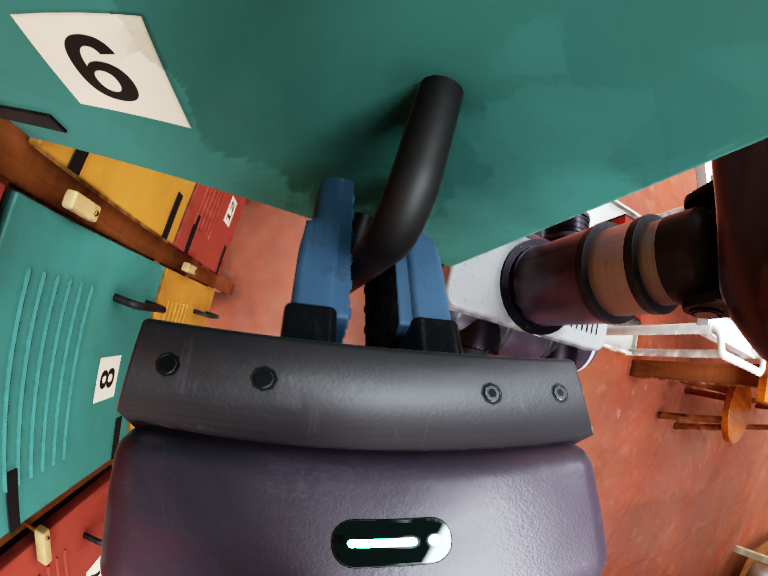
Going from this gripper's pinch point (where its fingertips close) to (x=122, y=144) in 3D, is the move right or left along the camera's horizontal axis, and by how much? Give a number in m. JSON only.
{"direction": "left", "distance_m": 0.124}

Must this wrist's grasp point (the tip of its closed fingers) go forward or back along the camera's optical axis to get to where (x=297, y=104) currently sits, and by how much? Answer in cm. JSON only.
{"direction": "back", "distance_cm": 3.7}

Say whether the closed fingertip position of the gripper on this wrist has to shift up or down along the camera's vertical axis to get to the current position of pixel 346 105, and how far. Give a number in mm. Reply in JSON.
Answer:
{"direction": "up", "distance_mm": 25}

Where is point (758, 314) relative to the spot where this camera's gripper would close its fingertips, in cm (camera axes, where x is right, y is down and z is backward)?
(30.5, 4.3, -5.9)

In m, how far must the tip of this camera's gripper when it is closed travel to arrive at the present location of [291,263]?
1.11

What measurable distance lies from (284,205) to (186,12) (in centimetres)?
12.7

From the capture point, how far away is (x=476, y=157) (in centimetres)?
9.5

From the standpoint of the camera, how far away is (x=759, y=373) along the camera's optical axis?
0.69 meters

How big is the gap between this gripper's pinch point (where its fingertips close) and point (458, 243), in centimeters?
5.8

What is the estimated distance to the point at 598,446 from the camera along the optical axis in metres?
1.41

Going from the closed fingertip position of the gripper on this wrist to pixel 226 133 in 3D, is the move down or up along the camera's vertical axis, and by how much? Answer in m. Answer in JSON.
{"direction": "up", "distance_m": 0.034}

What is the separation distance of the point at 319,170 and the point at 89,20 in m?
0.10

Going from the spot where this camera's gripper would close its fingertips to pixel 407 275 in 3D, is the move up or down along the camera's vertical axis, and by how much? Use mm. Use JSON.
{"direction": "down", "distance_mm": 19}

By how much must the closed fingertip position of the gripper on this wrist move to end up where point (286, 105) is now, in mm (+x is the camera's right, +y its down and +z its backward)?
(-19, -29, 35)

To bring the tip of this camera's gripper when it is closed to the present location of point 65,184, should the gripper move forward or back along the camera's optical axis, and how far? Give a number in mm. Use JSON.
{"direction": "forward", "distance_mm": 108}

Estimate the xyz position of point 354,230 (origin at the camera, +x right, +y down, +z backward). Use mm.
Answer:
(-13, -26, -164)

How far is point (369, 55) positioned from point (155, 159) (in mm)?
148

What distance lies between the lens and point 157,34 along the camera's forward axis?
0.221 feet

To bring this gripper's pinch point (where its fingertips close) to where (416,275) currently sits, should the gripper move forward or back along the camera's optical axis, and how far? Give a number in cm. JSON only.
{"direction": "back", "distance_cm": 3.6}

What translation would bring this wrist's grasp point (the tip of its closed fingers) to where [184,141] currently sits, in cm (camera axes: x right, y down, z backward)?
(-7.5, -3.9, -0.3)
